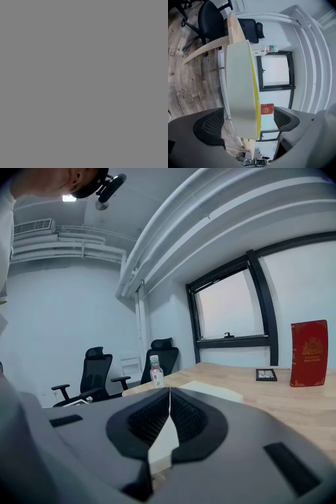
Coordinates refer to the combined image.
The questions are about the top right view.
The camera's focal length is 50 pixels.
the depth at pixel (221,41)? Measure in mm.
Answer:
184mm.
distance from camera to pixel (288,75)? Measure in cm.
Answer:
112.4cm.
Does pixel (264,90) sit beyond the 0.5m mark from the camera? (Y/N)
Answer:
Y.
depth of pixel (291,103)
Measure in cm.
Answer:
117.1cm.
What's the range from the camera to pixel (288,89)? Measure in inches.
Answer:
43.1in.
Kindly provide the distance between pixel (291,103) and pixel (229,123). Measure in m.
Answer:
1.835m.
